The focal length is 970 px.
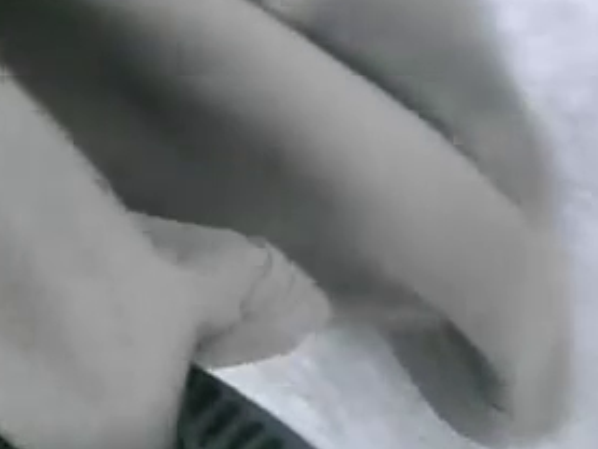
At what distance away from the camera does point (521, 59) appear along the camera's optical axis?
0.217 m

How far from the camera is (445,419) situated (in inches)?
9.41

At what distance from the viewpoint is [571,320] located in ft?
0.765

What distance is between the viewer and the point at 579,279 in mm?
239

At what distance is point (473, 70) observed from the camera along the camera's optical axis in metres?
0.195

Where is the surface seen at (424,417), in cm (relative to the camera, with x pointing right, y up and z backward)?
(3.0, -4.6, -23.8)

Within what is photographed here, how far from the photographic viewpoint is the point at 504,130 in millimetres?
204

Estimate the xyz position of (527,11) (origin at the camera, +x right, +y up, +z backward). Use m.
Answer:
(0.048, 0.045, -0.214)

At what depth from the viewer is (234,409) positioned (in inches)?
4.63

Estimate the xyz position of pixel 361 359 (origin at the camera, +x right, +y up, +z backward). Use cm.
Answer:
(1.4, -3.1, -22.9)

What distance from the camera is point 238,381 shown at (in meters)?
0.220

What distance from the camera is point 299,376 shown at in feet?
0.740
